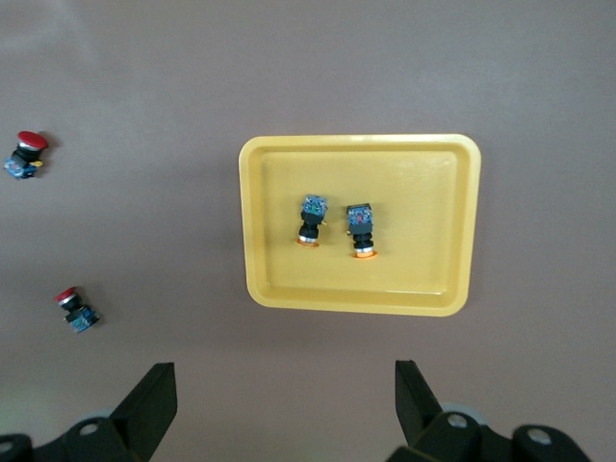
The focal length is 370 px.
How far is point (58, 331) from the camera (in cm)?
72.1
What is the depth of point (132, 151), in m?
0.60
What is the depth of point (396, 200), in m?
0.55
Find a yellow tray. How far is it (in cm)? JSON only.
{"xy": [418, 180], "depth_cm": 53.4}
